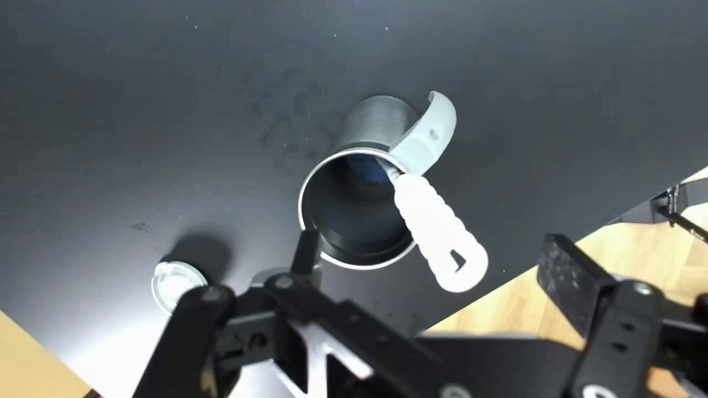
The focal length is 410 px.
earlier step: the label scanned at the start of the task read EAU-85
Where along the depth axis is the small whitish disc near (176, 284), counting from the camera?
Roughly 57.2 centimetres from the viewpoint.

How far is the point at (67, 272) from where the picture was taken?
60.9 centimetres, roughly.

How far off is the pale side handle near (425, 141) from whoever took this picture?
Maybe 25.6 centimetres.

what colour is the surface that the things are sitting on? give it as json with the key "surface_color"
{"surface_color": "black"}

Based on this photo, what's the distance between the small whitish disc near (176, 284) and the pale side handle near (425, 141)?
~46.1 centimetres

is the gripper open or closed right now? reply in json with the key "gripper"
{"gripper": "open"}

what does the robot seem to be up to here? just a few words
handling a mug and a white-handled utensil

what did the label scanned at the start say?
the label scanned at the start read EAU-85.

